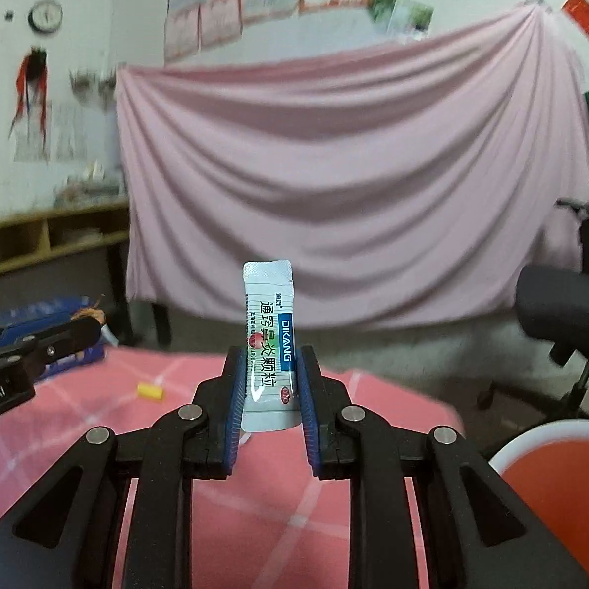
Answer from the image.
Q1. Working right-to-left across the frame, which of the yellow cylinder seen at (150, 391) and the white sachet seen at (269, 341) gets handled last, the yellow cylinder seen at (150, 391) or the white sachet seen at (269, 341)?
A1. the yellow cylinder

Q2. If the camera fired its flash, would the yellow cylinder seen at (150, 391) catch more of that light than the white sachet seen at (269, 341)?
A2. no

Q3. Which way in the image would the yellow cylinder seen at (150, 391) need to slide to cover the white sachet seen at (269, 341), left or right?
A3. right

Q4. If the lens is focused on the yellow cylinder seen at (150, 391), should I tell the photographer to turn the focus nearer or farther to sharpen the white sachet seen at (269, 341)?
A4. nearer

